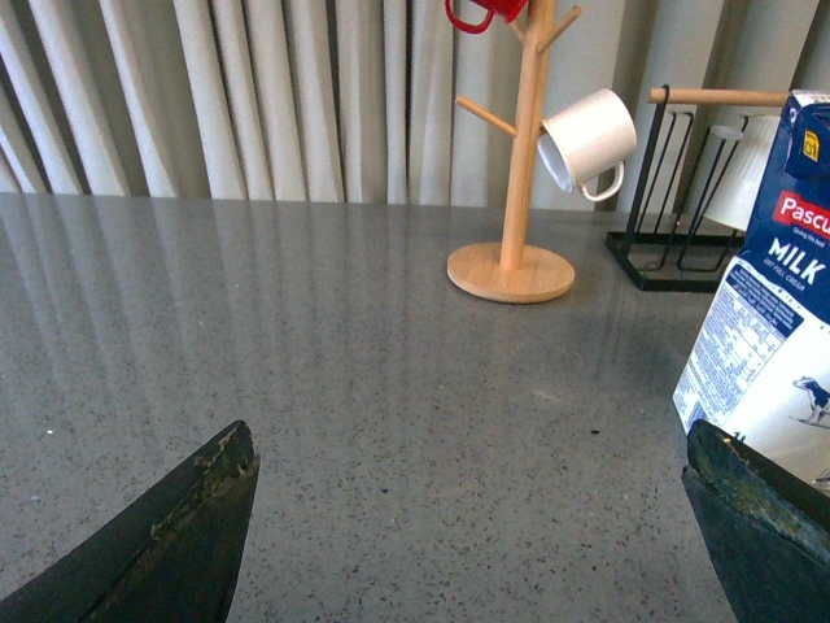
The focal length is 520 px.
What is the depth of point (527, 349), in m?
0.413
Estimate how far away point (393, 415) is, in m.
0.338
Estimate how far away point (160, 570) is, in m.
0.068
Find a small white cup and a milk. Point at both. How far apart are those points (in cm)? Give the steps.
Small white cup: pixel (586, 142), depth ≈ 43.6 cm
Milk: pixel (777, 326), depth ≈ 25.6 cm
Difference in the image plane ≈ 15.7 cm
Depth difference = 43.6 − 25.6 = 18.0 cm
Straight-line distance = √(difference in the image plane² + depth difference²) = √(15.7² + 18.0²) = 23.9 cm
